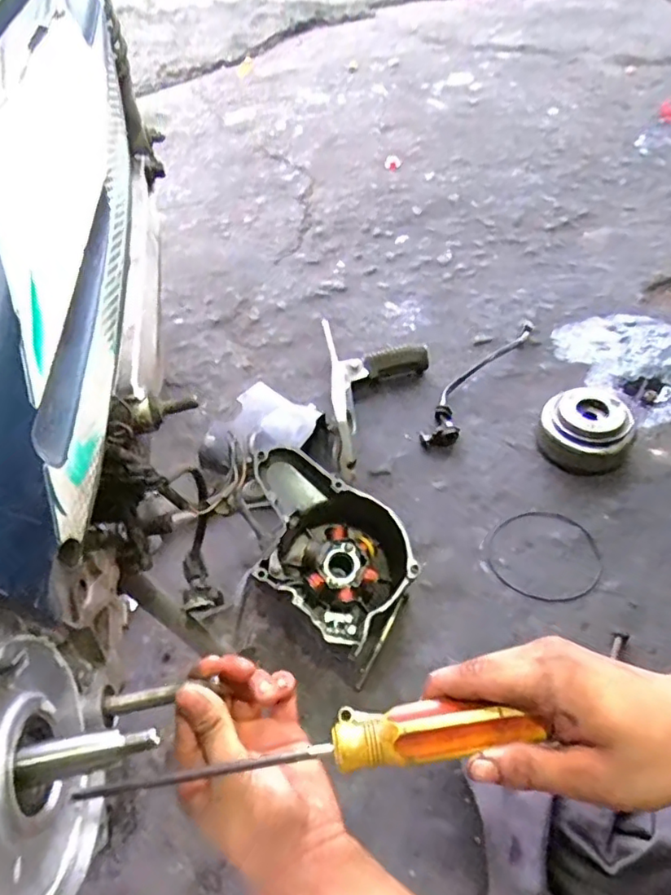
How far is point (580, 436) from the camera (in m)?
0.661
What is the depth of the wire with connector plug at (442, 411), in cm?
79.3
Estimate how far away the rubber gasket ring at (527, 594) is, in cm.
62.7
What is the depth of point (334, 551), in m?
0.537
